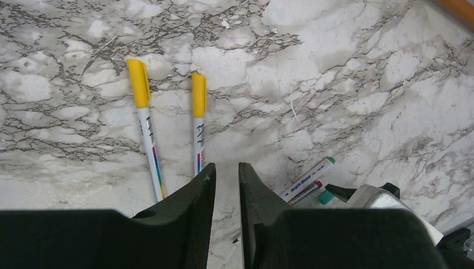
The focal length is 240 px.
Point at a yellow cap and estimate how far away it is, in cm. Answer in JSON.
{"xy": [137, 68], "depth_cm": 20.6}
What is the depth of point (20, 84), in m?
0.187
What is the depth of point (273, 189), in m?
0.298
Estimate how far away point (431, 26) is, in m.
0.345
